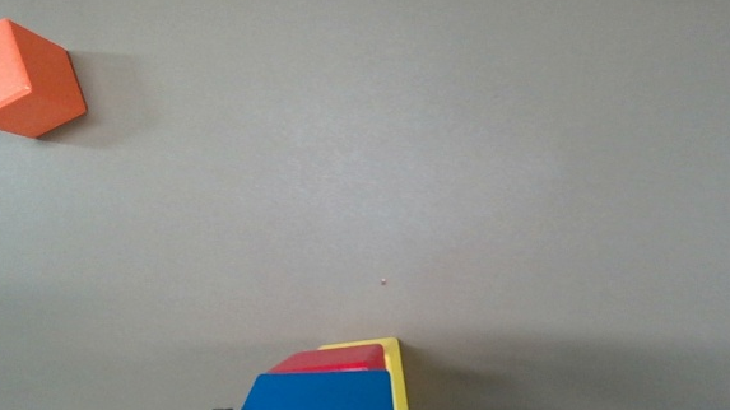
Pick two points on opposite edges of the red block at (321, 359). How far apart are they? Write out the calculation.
Physical size ≈ 5.1 cm
Opposite edges: (282, 361), (383, 356)
Size in the image = √((383 - 282)² + (361 - 356)²) = 101 px
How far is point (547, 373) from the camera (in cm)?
29.0
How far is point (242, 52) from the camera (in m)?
0.323
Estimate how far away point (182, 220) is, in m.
0.334
